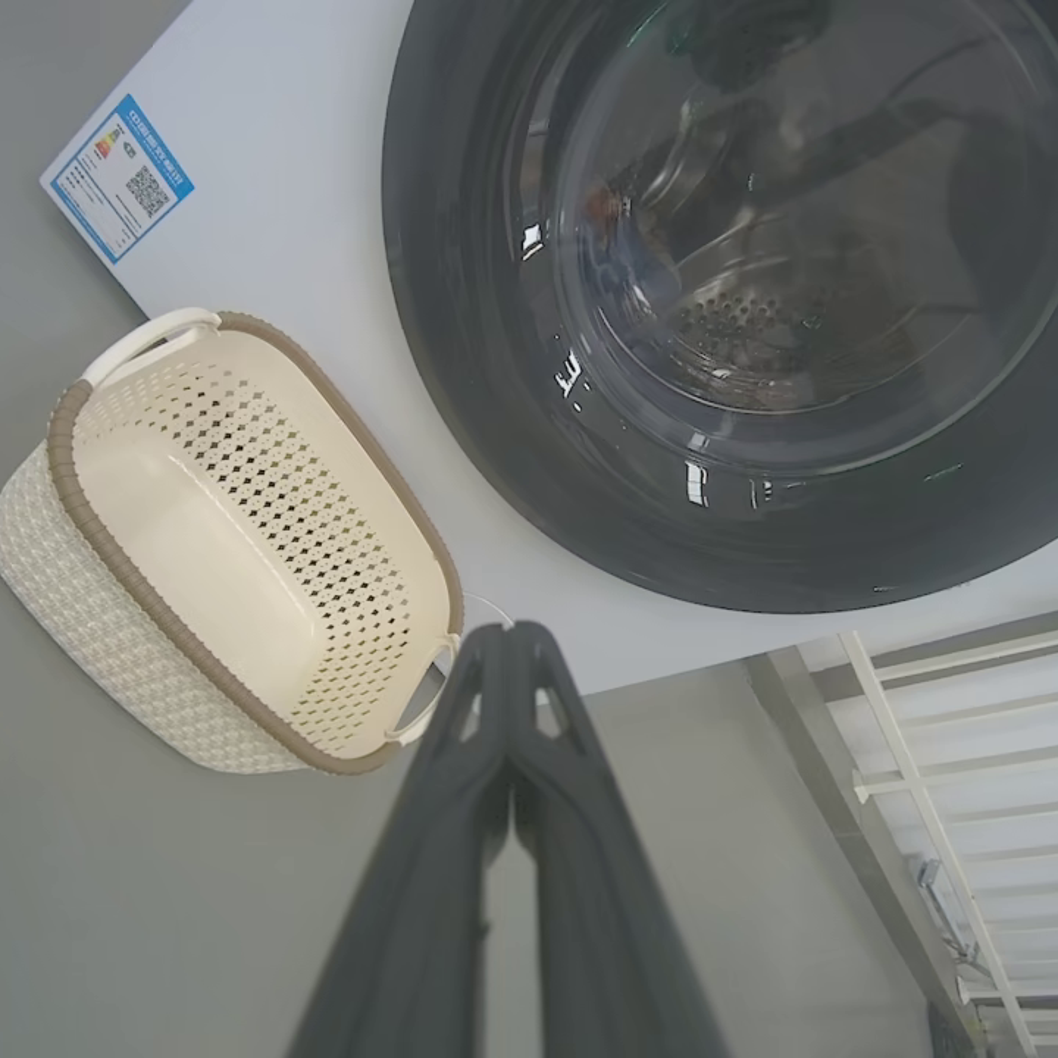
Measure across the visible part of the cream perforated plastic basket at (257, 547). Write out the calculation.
Real size ≈ 23.5 cm
Endpoints: (93, 678), (379, 450)
Size in pixels = √((379 − 93)² + (678 − 450)²) = 366 px
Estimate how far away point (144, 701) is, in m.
0.414
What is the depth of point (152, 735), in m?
0.462
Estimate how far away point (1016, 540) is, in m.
0.421
